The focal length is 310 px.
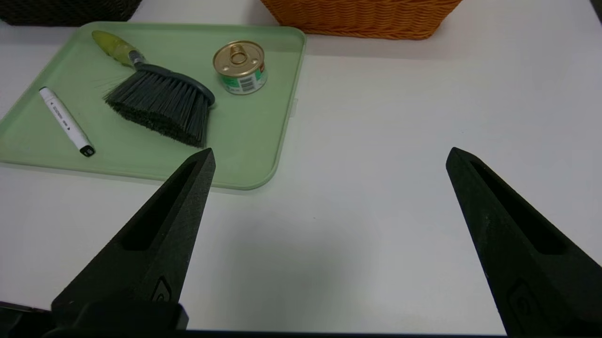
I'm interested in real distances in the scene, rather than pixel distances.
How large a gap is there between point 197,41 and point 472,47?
39.8 cm

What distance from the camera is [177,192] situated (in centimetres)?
9.3

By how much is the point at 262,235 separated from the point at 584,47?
1.591ft

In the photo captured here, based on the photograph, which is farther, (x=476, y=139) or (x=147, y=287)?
(x=476, y=139)

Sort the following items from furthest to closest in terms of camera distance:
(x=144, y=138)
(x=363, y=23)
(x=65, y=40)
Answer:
(x=65, y=40) > (x=363, y=23) > (x=144, y=138)

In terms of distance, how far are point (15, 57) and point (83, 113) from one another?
0.668 feet

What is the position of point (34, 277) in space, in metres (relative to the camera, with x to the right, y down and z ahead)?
(-0.267, 0.106, 0.300)

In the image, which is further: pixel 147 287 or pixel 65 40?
pixel 65 40

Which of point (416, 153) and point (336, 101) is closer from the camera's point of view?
point (416, 153)

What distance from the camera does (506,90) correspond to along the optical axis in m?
0.376

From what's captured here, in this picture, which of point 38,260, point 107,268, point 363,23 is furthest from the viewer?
point 363,23

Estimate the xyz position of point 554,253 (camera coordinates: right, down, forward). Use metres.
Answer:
(0.062, 0.020, 0.074)

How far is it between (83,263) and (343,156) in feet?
0.949

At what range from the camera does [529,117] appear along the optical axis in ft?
1.159

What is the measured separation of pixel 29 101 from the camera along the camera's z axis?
42.0cm

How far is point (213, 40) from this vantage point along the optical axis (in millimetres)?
462

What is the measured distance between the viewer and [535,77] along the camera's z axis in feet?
1.258

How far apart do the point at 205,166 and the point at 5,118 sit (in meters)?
0.465

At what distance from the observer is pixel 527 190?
1.010 feet

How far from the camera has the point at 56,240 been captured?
31.7 centimetres

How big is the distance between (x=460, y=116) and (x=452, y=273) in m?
0.188

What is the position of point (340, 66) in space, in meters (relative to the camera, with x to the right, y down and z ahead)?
(0.050, -0.143, 0.417)

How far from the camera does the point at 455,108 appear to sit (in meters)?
0.367
